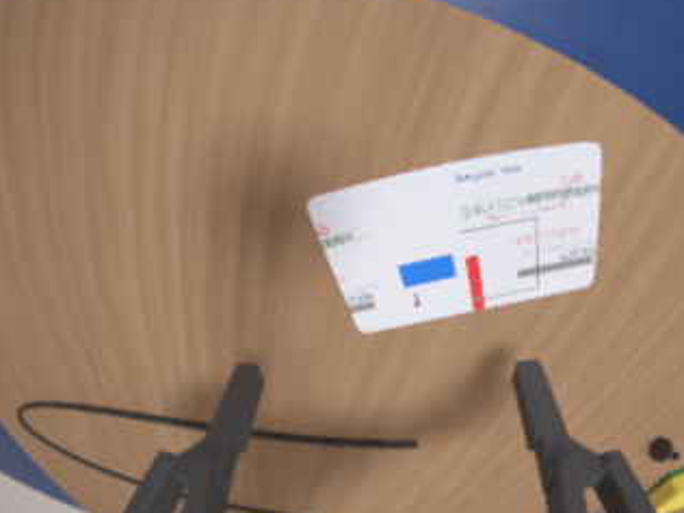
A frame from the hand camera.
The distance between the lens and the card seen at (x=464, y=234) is 109 mm.
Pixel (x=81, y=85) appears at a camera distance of 90 mm.
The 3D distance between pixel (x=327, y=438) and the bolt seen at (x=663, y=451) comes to 228 mm.
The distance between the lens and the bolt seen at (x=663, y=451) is 164 mm.
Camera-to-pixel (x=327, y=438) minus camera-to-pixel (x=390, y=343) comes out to 38 mm.
